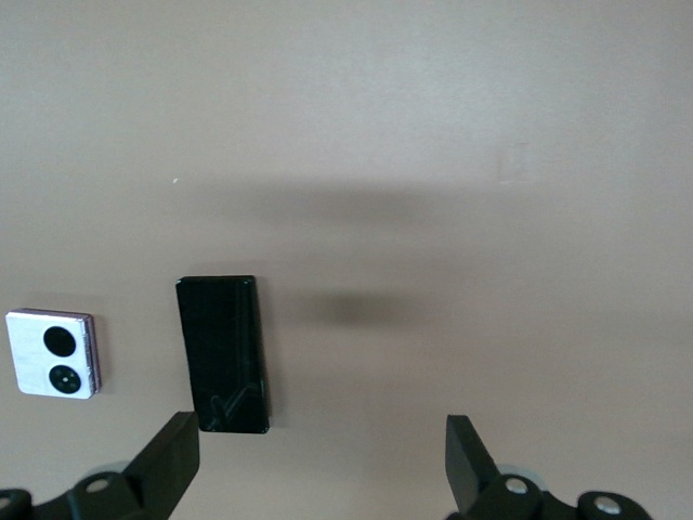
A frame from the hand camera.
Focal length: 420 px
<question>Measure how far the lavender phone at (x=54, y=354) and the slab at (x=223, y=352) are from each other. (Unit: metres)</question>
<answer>0.165 metres</answer>
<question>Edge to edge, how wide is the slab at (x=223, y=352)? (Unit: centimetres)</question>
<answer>7.3 centimetres</answer>
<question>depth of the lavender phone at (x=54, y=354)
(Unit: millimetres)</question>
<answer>395 millimetres</answer>
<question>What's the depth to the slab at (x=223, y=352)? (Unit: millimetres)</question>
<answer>383 millimetres</answer>
